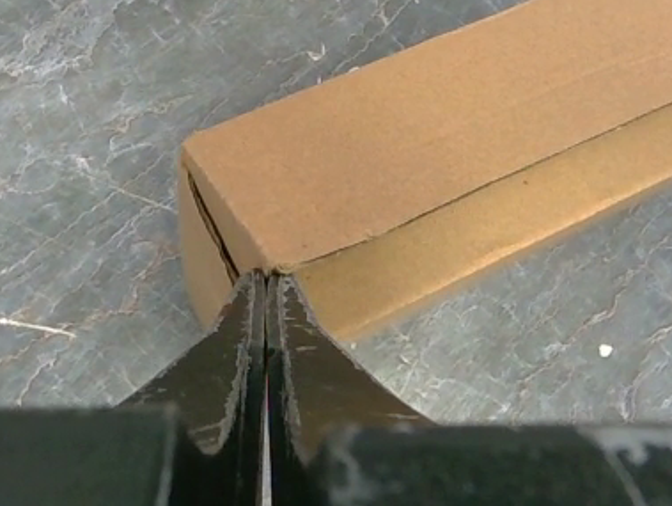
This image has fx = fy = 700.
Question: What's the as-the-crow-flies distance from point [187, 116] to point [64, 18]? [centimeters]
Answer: ~9.0 cm

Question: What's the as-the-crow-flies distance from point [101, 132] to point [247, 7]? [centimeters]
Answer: ~11.2 cm

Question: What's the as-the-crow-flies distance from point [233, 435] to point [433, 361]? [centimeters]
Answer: ~30.2 cm

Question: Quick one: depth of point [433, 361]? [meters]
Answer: ~0.365 m

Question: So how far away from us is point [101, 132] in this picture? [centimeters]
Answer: ~35.8 cm

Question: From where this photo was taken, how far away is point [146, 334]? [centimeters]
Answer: ~33.9 cm

